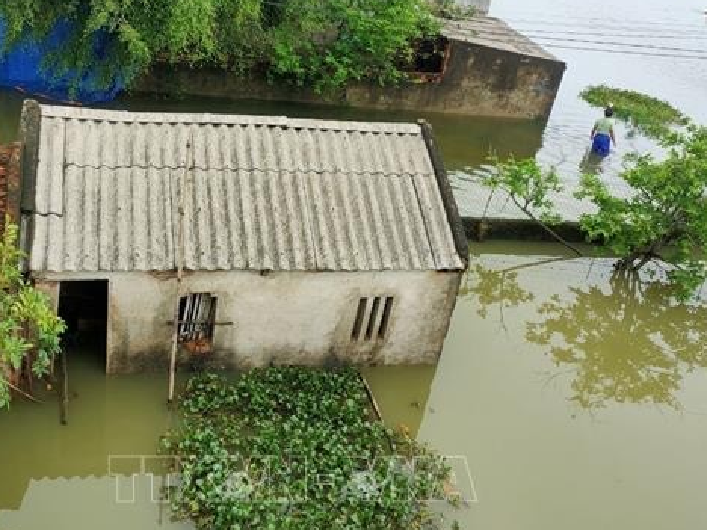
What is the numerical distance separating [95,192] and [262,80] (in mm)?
8414

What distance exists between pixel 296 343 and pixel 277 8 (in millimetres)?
7675

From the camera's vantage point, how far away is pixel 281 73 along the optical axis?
14911mm

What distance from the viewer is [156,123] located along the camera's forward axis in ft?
26.0

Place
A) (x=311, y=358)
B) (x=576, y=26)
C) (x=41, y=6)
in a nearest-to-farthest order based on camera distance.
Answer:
1. (x=311, y=358)
2. (x=41, y=6)
3. (x=576, y=26)

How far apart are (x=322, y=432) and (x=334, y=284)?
4.96 feet

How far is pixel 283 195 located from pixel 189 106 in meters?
7.66

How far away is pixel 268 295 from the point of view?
761 centimetres

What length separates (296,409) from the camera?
766 cm

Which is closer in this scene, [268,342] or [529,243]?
[268,342]

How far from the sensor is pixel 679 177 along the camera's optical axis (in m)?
10.9

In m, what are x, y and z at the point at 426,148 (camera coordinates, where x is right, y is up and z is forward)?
(0.86, 1.38, 8.76)

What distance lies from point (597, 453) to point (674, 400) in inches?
73.1

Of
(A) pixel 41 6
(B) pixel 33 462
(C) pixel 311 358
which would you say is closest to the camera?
(B) pixel 33 462

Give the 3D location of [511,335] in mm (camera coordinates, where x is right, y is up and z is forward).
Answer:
(2156, -970, 10350)

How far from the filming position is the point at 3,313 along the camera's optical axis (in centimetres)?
518

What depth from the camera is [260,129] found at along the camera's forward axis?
8.28 m

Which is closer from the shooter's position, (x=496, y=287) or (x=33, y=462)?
(x=33, y=462)

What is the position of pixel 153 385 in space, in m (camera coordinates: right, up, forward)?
(-2.16, -1.31, 7.84)

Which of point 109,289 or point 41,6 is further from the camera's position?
point 41,6

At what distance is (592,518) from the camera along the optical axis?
777 cm

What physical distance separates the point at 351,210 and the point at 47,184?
125 inches

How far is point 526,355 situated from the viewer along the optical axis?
1002 cm
